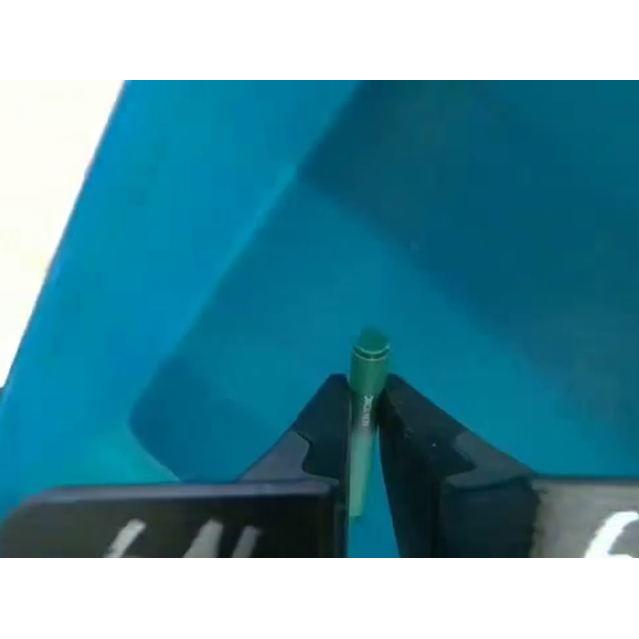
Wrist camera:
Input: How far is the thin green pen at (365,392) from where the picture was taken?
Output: 9.5 centimeters.
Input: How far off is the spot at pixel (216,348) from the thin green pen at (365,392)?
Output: 7.9 centimeters.
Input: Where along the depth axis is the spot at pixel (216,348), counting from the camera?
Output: 15.8 centimeters.
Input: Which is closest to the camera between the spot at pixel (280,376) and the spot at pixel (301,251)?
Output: The spot at pixel (301,251).
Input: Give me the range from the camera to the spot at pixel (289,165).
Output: 12.0 centimeters.
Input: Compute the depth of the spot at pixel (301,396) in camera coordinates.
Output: 15.5 centimeters.
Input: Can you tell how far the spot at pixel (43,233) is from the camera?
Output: 16.3 centimeters.
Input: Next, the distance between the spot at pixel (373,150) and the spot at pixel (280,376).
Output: 8.2 centimeters.
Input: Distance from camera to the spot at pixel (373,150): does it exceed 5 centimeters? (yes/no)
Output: Yes.
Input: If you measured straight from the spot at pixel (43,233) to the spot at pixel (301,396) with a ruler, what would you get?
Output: 11.5 centimeters.
